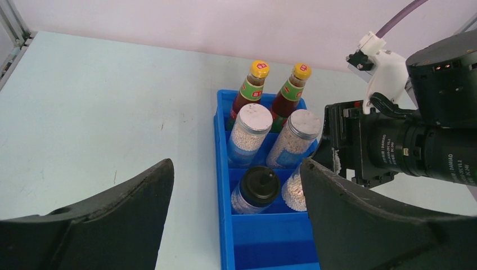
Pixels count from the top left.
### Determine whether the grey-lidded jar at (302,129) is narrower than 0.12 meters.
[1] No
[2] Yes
2

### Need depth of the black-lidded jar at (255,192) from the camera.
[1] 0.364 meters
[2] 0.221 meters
1

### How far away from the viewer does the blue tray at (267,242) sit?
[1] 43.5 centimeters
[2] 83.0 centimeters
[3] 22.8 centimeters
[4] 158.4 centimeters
1

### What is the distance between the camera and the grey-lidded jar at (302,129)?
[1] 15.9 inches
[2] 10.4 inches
1

